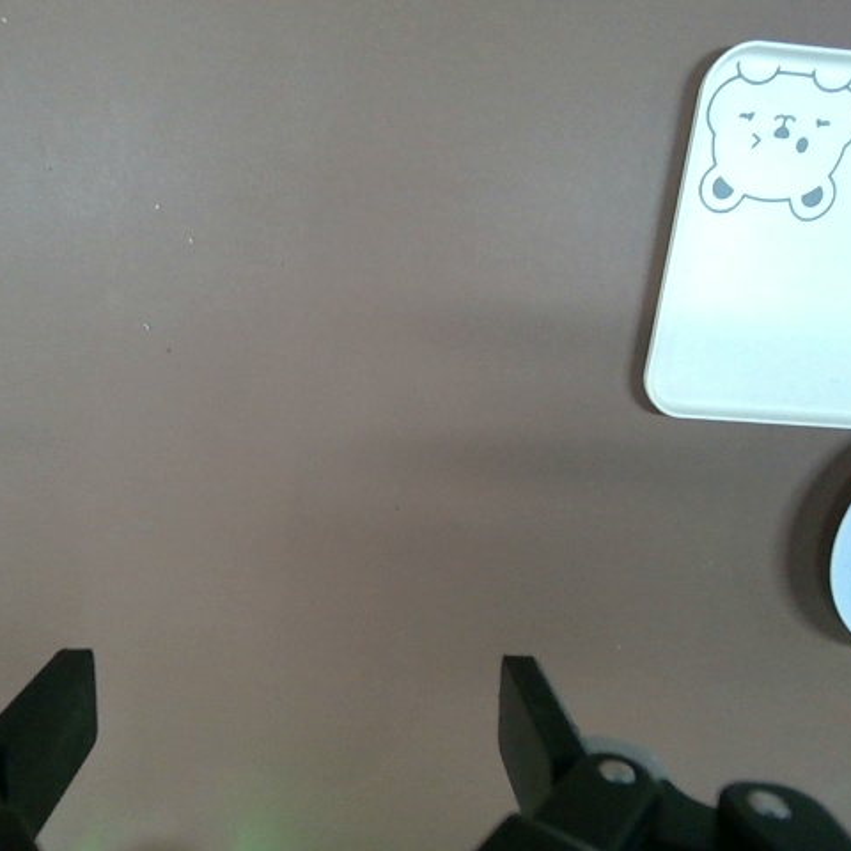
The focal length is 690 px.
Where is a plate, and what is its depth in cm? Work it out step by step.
Pixel: (780, 328)
Endpoints: (773, 423), (798, 46)
Apparent span = √((798 - 773)² + (423 - 46)²) = 378 px
Physical span ≈ 27.3 cm
Distance from the camera = focal length · physical span / apparent span = 690 · 27.3 / 378 = 49.8 cm
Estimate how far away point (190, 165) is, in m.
0.479
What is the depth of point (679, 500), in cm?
56.7
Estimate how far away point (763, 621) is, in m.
0.601
